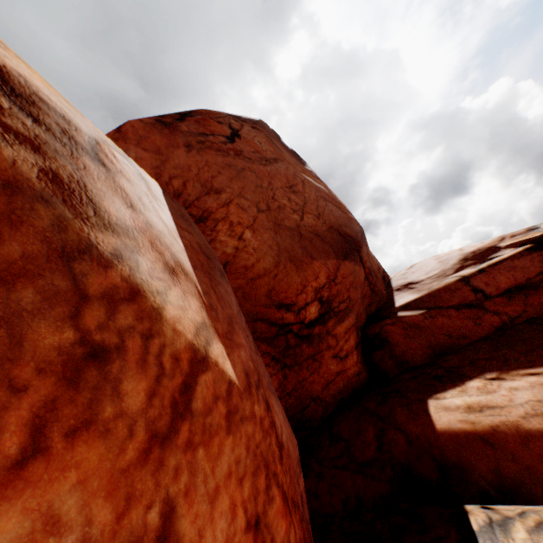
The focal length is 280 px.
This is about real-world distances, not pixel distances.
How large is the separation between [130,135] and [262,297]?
5.60 meters

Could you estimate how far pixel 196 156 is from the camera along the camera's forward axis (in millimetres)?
7776

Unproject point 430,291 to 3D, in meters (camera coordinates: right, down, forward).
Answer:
(6.01, 0.76, 10.51)

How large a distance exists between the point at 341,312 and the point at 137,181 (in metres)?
7.09

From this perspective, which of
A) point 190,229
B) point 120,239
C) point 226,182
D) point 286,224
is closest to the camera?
point 120,239

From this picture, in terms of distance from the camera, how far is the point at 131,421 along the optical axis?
162cm

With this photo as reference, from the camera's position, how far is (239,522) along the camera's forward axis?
226 centimetres

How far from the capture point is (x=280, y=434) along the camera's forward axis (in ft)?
11.6

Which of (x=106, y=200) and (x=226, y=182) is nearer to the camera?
(x=106, y=200)

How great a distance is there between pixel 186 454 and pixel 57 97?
3191mm

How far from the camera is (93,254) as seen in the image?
1684 mm

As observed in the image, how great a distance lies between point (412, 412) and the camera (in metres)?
6.94

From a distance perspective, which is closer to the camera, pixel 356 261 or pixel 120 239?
pixel 120 239

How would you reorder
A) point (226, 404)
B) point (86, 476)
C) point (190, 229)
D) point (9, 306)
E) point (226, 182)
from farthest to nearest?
point (226, 182)
point (190, 229)
point (226, 404)
point (86, 476)
point (9, 306)

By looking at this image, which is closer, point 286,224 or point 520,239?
point 286,224

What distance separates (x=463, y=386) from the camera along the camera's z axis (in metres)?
7.25

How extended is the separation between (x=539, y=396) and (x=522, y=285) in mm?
4695

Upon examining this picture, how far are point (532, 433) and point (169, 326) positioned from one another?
7550mm

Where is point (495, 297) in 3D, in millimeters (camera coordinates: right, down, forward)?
(7711, 871, 9538)

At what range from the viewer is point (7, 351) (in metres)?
1.18

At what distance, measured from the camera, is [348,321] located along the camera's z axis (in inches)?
346

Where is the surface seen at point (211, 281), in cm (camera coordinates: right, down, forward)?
(-85, 14, 390)

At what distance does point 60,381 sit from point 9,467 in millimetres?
343
